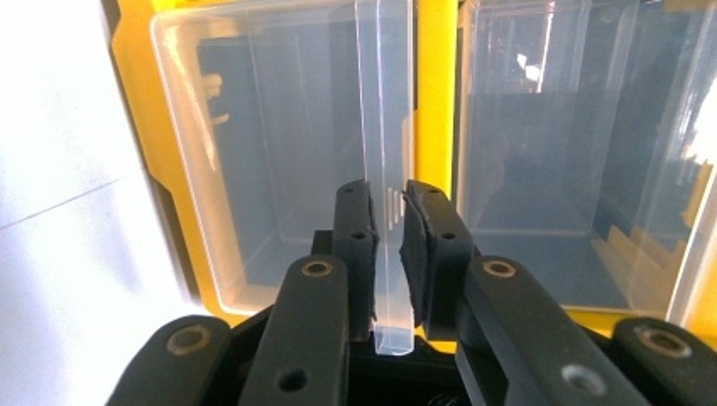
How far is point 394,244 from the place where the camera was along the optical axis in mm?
111

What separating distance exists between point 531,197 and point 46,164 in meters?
0.20

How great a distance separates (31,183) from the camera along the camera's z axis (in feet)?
0.35

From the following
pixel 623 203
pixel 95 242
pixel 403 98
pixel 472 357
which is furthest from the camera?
pixel 623 203

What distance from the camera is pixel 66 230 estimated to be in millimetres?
118

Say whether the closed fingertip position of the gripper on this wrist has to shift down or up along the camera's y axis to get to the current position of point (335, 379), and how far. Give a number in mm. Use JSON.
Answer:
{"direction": "down", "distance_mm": 17}

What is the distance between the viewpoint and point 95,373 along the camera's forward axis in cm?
12.9

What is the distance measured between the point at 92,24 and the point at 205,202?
7.2 cm

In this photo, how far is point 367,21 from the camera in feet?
0.30

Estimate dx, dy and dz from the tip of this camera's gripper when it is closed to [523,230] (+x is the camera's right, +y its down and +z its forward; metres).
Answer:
(0.080, 0.009, 0.085)

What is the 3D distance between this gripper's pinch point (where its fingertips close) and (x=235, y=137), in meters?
0.09

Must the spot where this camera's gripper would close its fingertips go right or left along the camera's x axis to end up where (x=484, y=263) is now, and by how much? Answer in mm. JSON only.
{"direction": "right", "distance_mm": 17}

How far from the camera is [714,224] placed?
11.2cm

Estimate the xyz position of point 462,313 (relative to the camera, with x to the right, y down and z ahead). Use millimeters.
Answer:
(22, 24, 79)

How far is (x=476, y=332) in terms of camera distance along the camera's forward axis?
2.90 inches

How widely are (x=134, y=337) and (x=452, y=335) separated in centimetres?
12.9

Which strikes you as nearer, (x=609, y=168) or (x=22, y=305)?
(x=22, y=305)

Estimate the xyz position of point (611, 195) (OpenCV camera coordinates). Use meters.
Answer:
(0.124, -0.004, 0.179)

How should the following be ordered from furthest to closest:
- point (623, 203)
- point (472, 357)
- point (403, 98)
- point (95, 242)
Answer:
point (623, 203), point (95, 242), point (403, 98), point (472, 357)

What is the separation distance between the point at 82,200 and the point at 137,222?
0.03 m

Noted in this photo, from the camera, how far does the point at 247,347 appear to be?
0.213 ft

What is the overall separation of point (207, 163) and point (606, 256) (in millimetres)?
187

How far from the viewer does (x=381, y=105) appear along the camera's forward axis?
3.82 inches

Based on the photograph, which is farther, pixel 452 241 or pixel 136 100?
pixel 136 100

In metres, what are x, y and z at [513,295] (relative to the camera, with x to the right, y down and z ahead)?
(0.028, 0.017, 0.066)

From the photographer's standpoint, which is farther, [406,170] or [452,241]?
[406,170]
